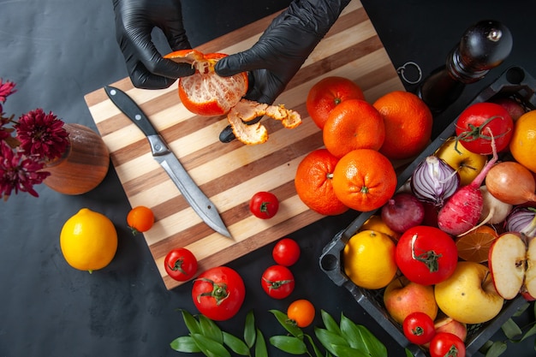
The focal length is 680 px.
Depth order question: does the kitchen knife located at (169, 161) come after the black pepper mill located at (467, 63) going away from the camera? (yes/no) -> Yes.
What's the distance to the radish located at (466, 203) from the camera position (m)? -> The camera sees the radish located at (466, 203) at a depth of 0.684 metres.
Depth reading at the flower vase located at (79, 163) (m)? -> The z-distance from the camera to the flower vase located at (79, 163) is 0.779 metres.
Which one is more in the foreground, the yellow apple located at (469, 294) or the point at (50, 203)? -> Between the yellow apple located at (469, 294) and the point at (50, 203), the one more in the foreground is the yellow apple located at (469, 294).
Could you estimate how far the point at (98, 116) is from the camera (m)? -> From the lens, the point at (98, 116) is about 0.832 metres away.
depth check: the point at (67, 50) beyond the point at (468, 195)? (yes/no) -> Yes.
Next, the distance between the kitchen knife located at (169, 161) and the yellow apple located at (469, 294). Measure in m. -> The yellow apple located at (469, 294) lies at a distance from the kitchen knife located at (169, 161) of about 0.372 metres.
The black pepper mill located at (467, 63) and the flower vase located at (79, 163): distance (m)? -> Measured point to point, the black pepper mill located at (467, 63) and the flower vase located at (79, 163) are 0.440 metres apart.
